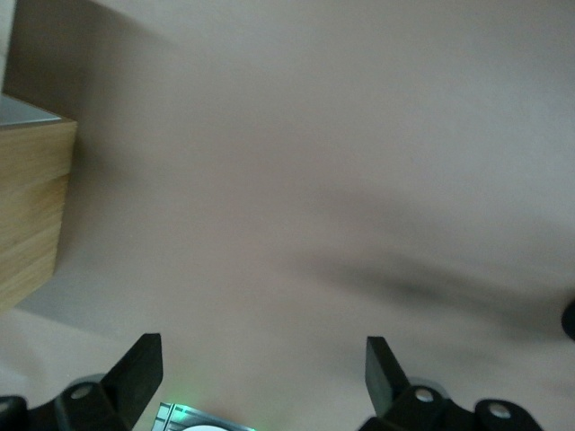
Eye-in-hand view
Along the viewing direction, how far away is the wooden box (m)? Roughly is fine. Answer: 0.40
